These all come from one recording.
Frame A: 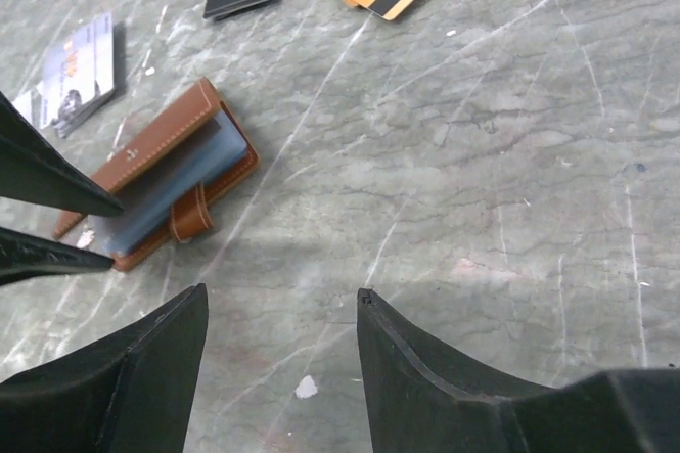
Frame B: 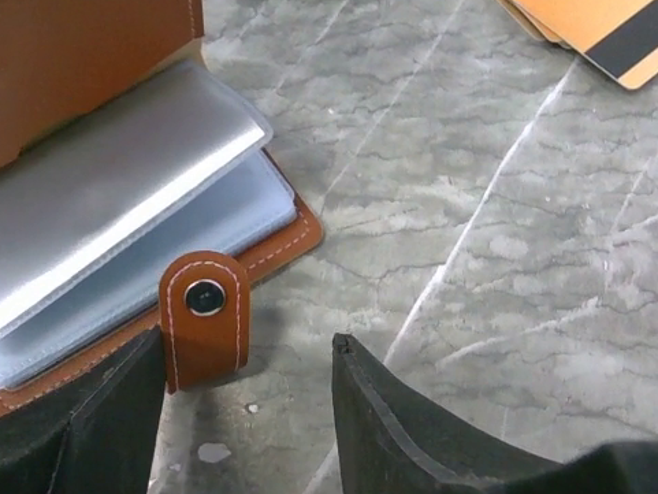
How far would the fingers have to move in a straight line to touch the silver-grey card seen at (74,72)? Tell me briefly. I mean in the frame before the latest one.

approx 11.3 in

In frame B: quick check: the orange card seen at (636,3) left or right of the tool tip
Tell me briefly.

The orange card seen at (636,3)? right.

